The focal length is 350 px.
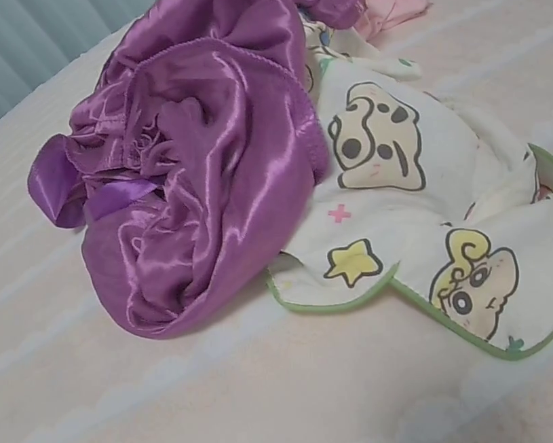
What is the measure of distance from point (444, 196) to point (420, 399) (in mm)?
75

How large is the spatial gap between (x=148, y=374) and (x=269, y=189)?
10.2cm

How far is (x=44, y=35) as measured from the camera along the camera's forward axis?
1.07 m

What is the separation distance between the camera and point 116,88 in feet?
0.68

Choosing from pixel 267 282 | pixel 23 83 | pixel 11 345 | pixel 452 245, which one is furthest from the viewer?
pixel 23 83

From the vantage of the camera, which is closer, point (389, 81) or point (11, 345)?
point (389, 81)

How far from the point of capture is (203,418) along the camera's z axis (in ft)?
0.43

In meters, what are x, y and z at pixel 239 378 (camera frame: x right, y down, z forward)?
(-0.013, 0.066, 0.142)

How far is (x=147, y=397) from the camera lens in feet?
0.47

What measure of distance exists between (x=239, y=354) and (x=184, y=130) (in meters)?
0.10

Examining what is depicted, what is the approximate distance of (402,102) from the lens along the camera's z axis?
15.3cm

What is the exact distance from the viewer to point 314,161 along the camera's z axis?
142mm

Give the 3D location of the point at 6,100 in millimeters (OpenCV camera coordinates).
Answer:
(-945, -531, 1083)

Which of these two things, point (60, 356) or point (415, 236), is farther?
point (60, 356)

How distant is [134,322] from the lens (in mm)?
159

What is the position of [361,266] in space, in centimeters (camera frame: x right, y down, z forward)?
(3.3, 1.6, 14.3)

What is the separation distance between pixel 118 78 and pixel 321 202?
0.640ft

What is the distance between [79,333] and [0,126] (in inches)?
36.91

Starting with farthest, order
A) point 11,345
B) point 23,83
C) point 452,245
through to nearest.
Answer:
point 23,83
point 11,345
point 452,245

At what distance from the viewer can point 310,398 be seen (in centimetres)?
13.1

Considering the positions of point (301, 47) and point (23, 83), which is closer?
point (301, 47)

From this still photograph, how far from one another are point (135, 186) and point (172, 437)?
14.2cm

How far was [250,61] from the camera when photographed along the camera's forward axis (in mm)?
153
